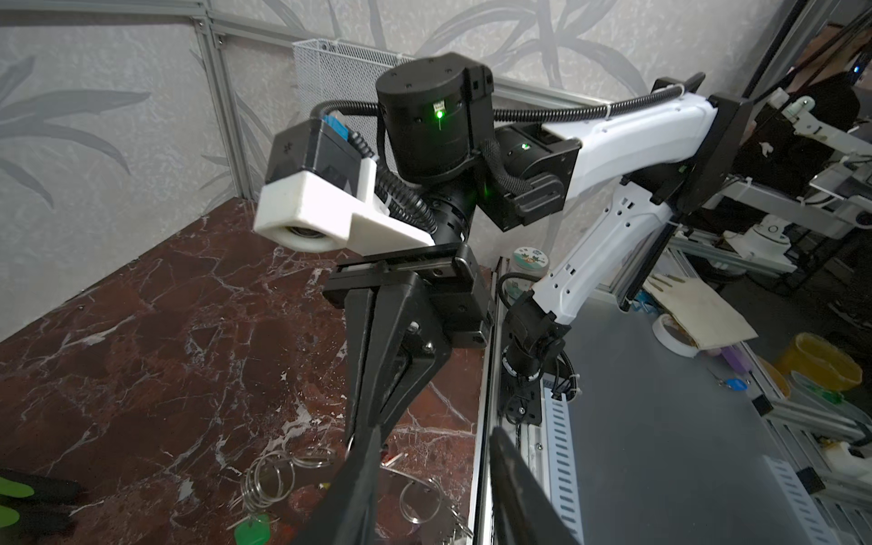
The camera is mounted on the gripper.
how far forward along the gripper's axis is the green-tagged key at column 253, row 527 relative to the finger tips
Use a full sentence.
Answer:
The along-axis distance from the fingertips to the green-tagged key at column 253, row 527 works out to 12.6 cm.
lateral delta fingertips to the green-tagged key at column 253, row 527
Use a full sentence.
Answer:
I need to move sideways to line up with the green-tagged key at column 253, row 527, and the move is 20.0 cm left.
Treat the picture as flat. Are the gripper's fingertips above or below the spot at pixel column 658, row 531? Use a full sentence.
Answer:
The gripper's fingertips appear above the spot at pixel column 658, row 531 in the picture.
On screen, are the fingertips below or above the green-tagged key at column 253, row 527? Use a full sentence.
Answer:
In the 2D image, the fingertips are above the green-tagged key at column 253, row 527.
